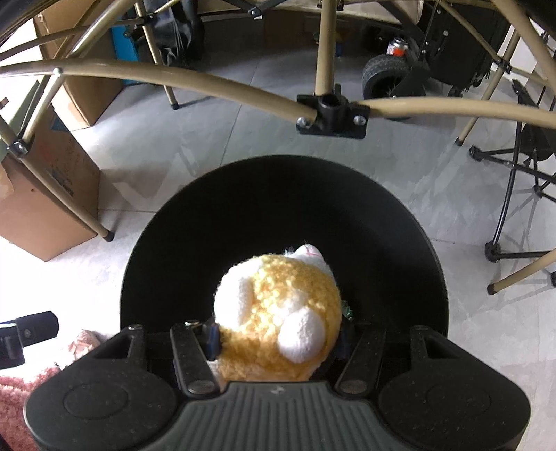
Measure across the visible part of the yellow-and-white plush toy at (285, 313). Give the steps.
Physical size ≈ 5.2 cm
Endpoints: (214, 318), (341, 310)
Size in the image = √((341 - 214)² + (318 - 310)²) = 127 px
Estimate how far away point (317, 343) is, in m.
0.09
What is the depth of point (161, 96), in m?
0.66
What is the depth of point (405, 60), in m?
0.45
